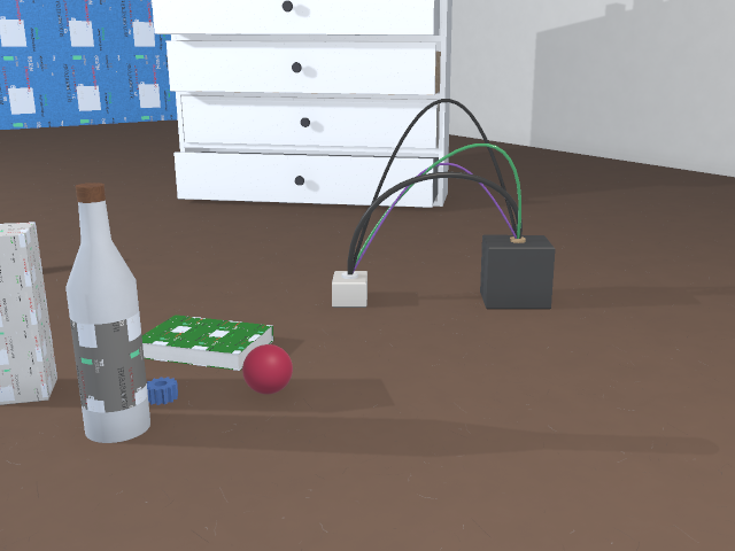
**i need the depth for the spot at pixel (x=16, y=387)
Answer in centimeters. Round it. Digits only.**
100

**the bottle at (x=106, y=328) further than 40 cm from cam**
yep

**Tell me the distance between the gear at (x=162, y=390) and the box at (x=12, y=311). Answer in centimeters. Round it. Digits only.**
21

